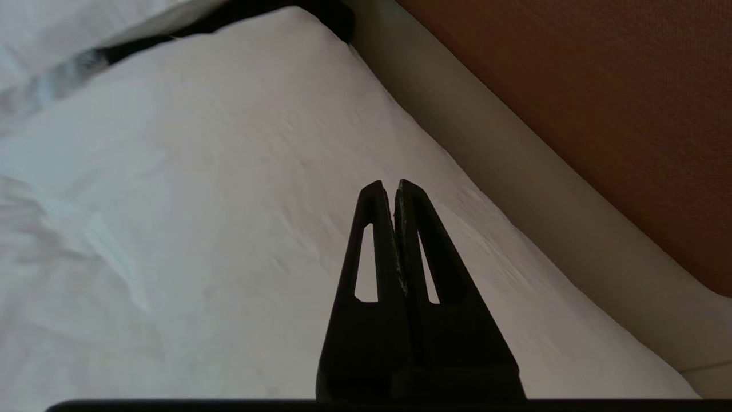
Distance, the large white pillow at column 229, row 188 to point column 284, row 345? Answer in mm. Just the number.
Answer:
124
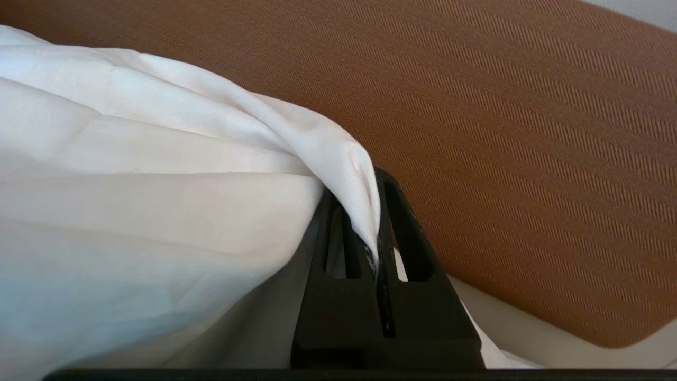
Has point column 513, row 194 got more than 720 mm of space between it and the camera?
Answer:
No
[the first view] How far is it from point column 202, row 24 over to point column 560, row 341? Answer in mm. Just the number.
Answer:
626
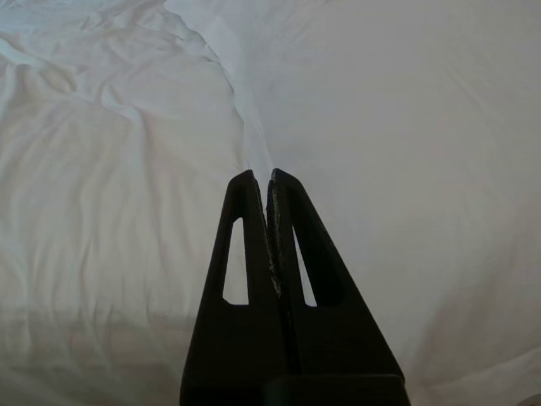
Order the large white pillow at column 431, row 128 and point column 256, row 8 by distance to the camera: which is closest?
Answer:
large white pillow at column 431, row 128
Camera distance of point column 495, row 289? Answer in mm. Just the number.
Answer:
218
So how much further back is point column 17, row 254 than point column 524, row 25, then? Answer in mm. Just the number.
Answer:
67
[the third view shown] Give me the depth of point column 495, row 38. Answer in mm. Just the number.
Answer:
282
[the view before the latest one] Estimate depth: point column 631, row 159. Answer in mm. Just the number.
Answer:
272
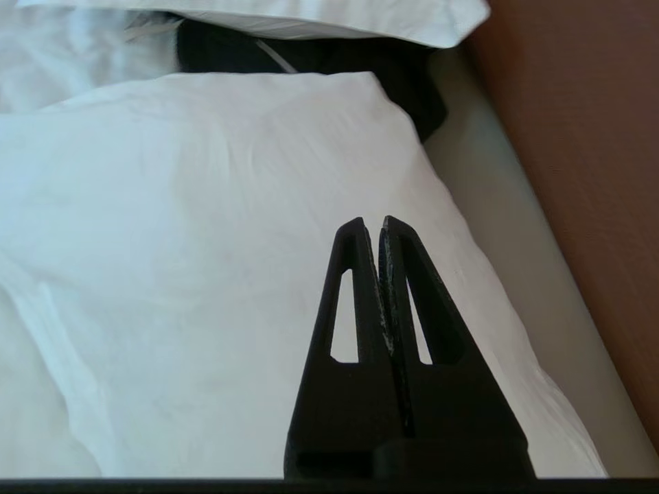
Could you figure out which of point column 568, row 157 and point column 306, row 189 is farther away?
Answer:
point column 568, row 157
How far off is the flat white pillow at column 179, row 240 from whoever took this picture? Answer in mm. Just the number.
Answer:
304
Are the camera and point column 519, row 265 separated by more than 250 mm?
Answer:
Yes
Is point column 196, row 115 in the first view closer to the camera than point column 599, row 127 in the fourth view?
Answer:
Yes
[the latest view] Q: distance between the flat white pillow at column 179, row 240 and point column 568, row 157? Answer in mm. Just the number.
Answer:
471
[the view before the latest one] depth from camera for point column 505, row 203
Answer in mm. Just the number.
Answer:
227
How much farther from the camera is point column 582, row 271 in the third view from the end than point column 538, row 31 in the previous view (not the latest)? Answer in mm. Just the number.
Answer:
61
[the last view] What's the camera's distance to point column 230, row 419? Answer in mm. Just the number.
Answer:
238
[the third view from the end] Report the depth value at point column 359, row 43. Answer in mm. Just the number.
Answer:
303
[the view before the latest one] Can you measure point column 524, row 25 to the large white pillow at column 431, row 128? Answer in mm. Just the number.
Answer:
107
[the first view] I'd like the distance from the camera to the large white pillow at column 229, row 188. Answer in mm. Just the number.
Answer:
283
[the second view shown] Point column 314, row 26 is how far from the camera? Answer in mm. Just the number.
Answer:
309
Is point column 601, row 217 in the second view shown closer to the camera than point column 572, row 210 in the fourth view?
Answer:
Yes
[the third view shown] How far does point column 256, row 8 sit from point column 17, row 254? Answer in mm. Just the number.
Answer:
351
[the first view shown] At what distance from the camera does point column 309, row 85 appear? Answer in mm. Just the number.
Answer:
362
